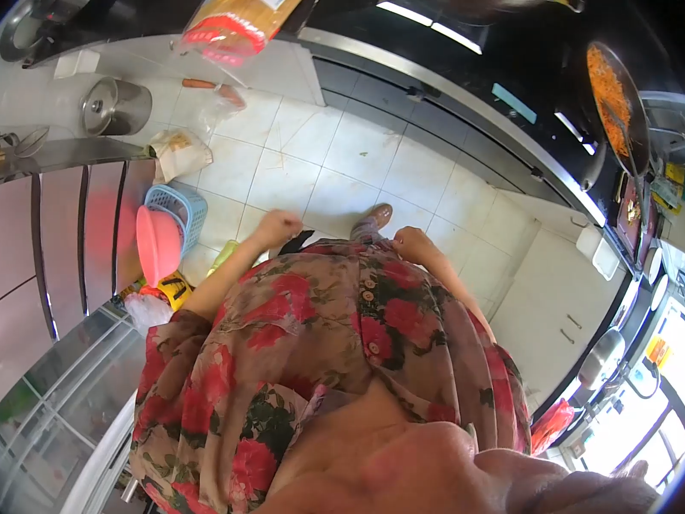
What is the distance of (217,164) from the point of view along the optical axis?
114.5 cm

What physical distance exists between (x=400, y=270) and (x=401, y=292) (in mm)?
38

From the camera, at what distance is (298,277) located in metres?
0.29

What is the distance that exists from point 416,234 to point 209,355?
0.43 metres

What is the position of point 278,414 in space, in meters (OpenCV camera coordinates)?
(-0.041, 0.103, 0.148)

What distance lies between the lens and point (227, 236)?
50.63 inches

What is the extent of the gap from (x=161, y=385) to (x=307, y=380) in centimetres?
13.6

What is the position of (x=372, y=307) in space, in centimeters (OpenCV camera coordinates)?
(3.2, 5.4, 27.9)

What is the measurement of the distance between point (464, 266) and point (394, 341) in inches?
47.33

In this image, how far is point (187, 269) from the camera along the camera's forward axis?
1.33m

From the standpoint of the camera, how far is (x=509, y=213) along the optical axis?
1217 mm

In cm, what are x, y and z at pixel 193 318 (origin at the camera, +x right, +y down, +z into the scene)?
(-21.1, 8.7, 32.6)

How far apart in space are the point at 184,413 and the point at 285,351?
103 millimetres

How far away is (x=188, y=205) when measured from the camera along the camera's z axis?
99.9cm

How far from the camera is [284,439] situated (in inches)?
5.33

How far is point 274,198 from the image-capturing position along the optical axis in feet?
4.05

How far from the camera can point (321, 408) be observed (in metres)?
0.19

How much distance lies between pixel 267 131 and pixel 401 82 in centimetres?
82.8
